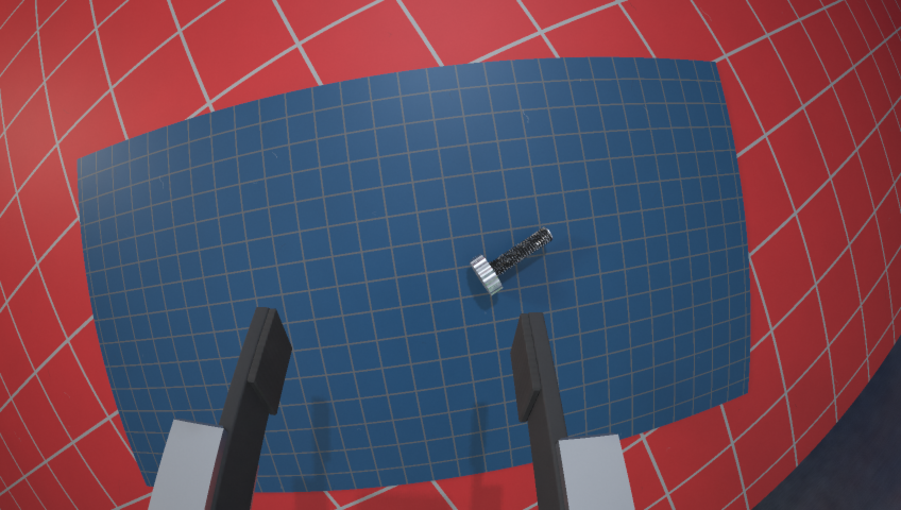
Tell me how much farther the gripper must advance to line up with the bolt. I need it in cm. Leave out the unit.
6.4
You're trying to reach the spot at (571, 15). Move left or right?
right
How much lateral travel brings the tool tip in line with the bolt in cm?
4.3 to the right
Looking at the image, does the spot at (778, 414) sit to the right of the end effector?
Yep
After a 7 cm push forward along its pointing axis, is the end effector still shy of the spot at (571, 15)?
Yep
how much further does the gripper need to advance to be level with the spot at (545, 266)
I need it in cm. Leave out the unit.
7.1
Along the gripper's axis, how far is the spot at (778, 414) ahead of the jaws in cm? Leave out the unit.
0.8
